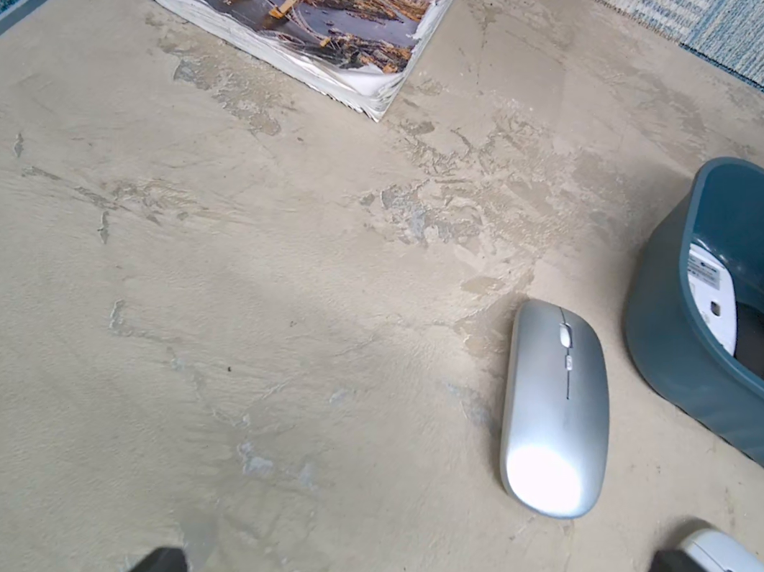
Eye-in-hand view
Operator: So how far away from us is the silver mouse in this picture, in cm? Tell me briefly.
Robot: About 23.5 cm.
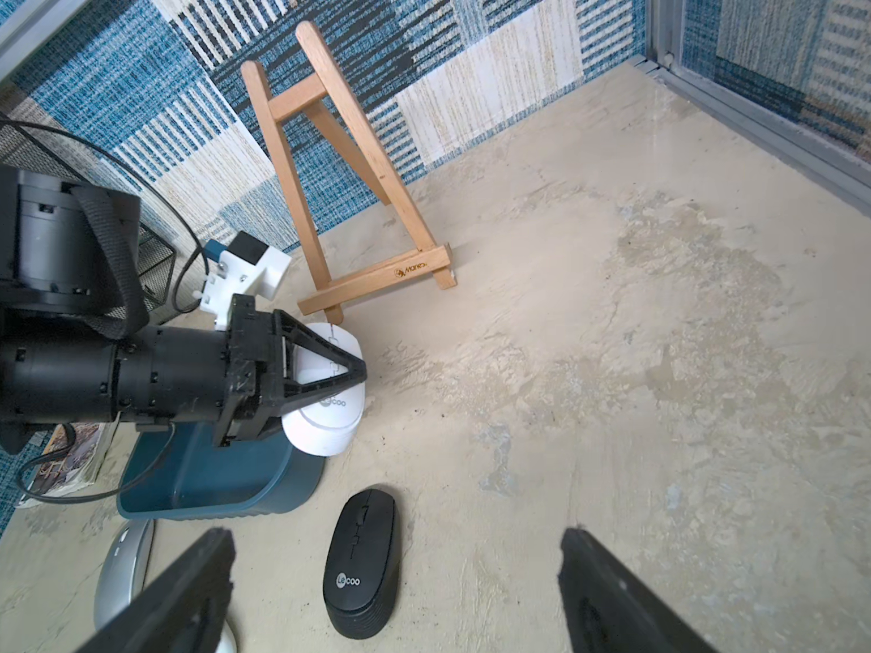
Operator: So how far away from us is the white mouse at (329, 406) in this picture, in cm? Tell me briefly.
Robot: About 29.2 cm.
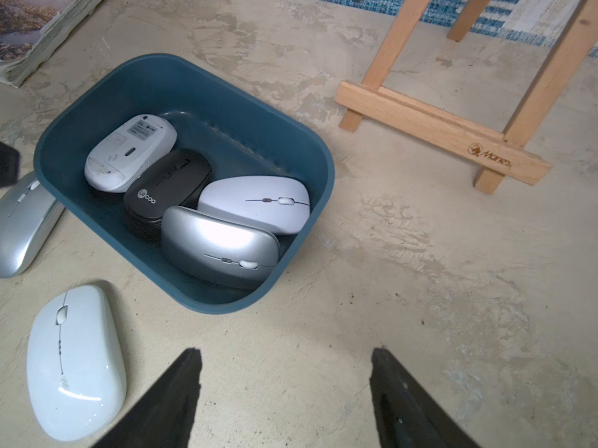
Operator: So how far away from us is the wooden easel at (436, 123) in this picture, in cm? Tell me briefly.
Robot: About 22.9 cm.
